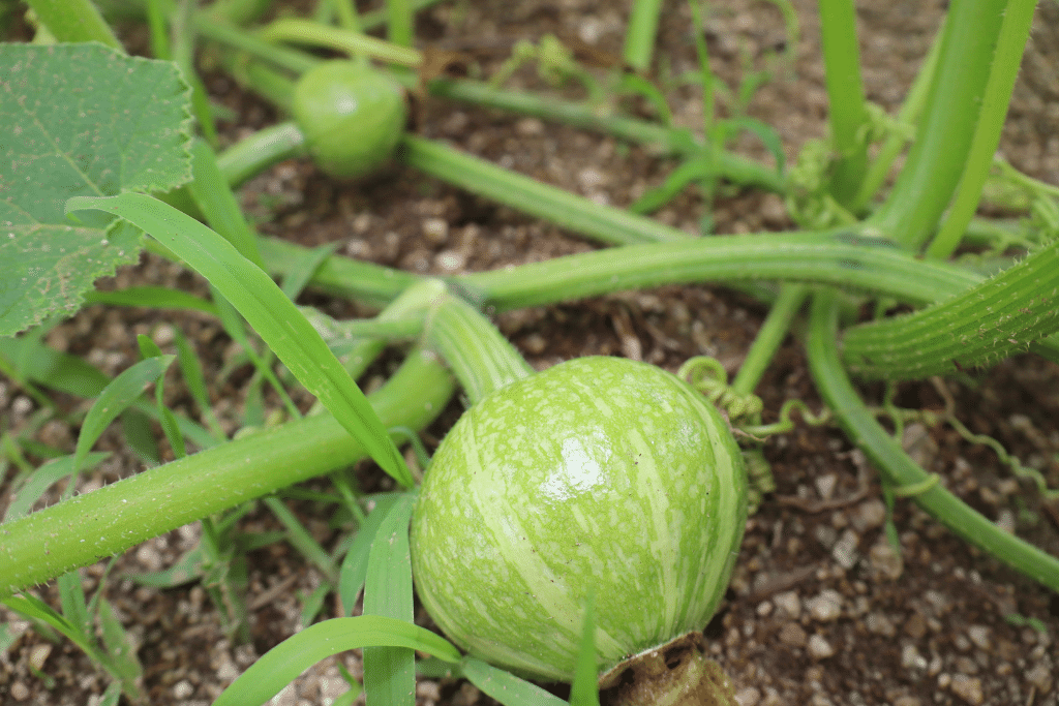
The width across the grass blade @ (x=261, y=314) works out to 0.010 metres.
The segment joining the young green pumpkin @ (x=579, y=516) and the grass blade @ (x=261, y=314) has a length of 0.085 metres.
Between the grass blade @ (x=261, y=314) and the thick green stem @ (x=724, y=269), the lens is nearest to the grass blade.
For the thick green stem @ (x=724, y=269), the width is 0.013 metres.
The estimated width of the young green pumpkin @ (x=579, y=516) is 0.079 metres.
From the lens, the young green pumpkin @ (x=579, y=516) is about 0.194 metres away.
